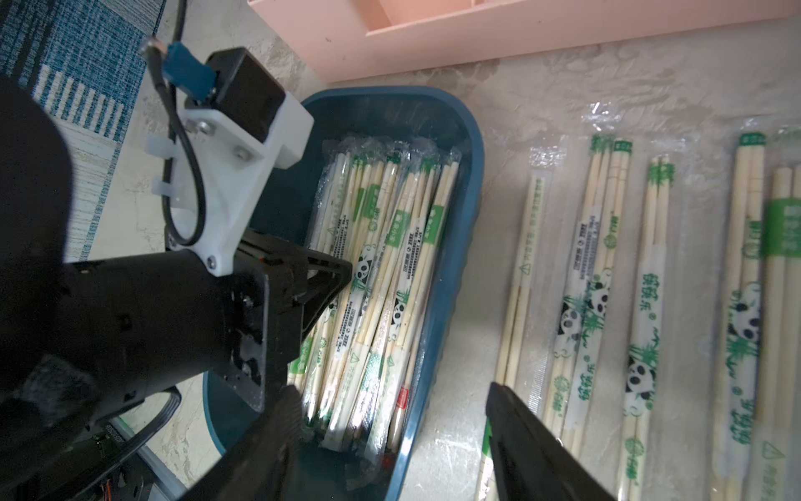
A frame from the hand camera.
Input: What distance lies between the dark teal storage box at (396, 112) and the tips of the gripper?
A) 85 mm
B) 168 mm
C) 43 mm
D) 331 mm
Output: B
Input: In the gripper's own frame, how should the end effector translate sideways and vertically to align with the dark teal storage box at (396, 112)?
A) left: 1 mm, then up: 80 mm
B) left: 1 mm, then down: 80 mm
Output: A
